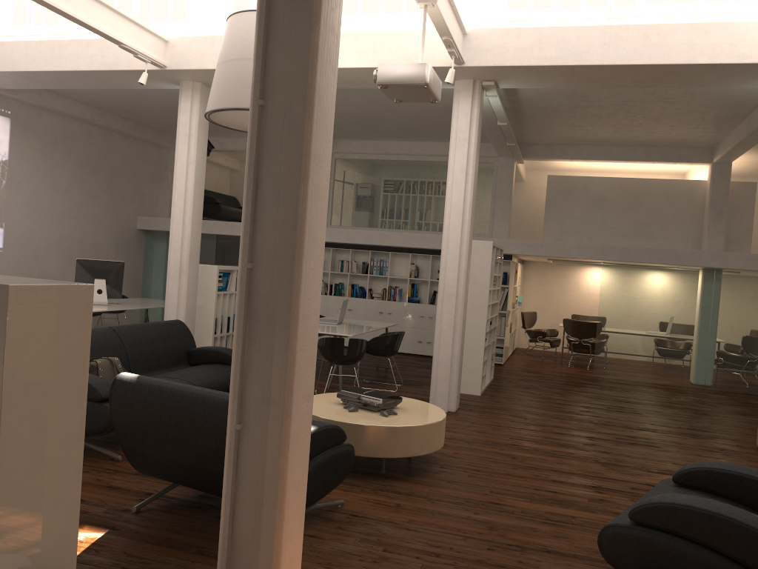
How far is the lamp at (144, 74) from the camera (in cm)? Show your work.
Edges: (147, 63), (138, 83)
Physical span ~ 34.3 cm
Span in the image = sqrt((147 - 138)**2 + (83 - 63)**2) = 22 px
Focal length ~ 660 px
Depth = focal length * physical span / span in the image = 660 * 34.3 / 22 = 1029.0 cm
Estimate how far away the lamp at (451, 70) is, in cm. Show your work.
Edges: (454, 57), (446, 82)
Physical span ~ 36.0 cm
Span in the image = sqrt((454 - 446)**2 + (82 - 57)**2) = 26 px
Depth = focal length * physical span / span in the image = 660 * 36.0 / 26 = 913.8 cm
